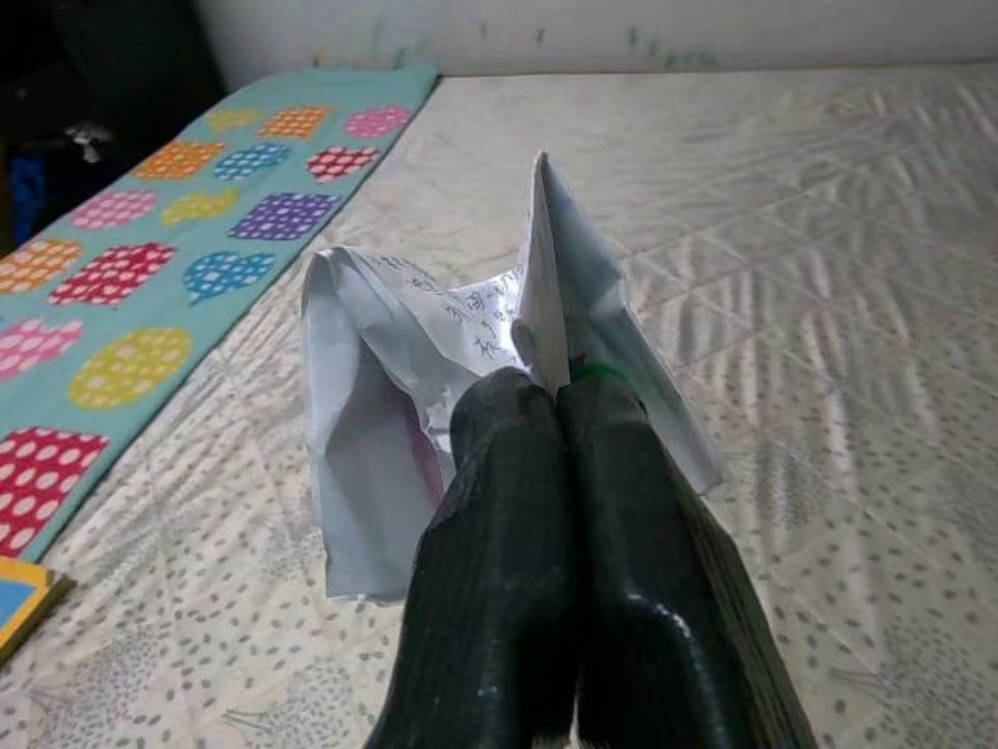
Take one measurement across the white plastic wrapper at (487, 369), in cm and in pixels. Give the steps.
Actual size ≈ 6.5 cm
Opposite edges: (309, 433), (634, 318)
Size in pixels = √((634 - 309)² + (433 - 318)²) = 345 px
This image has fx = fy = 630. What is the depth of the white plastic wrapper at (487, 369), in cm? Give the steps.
Depth = focal length · actual size / size in pixels = 630 · 6.5 / 345 = 11.9 cm
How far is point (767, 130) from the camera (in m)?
0.986
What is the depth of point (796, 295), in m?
0.683
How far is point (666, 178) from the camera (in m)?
0.902
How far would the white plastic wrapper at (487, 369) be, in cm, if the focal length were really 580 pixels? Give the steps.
Depth = focal length · actual size / size in pixels = 580 · 6.5 / 345 = 10.9 cm
